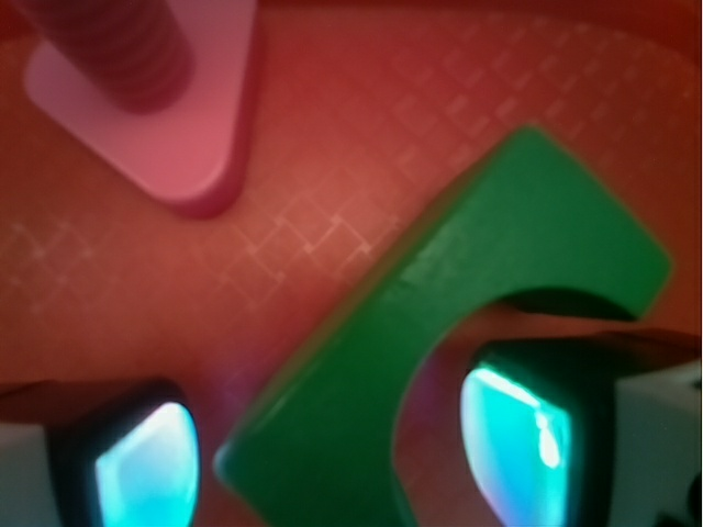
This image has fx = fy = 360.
Input: For the log: distance between the surface at (400, 27) and the surface at (71, 246)?
Output: Around 95 mm.
Input: I need the actual distance from the surface at (442, 100) to the surface at (298, 26), not the on-screen one.
Output: Around 39 mm.
Input: The surface at (400, 27) closer than 40 mm to the lens? Yes or no?
Output: No.
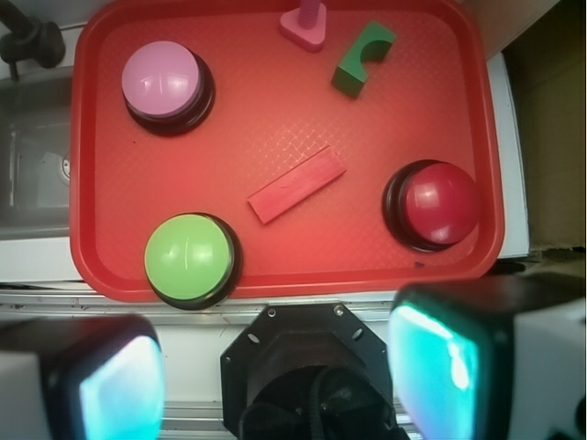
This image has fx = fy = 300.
Input: For the log: distance between the dark green notched block at (363, 57) and the surface at (97, 32)?
Output: Around 290 mm.
Input: I need the actual distance from the surface at (272, 158) to the surface at (271, 275), not the on-screen one.
Output: Around 121 mm.
Input: The surface at (239, 224) closer than 470 mm to the lens? Yes or no?
Output: Yes.
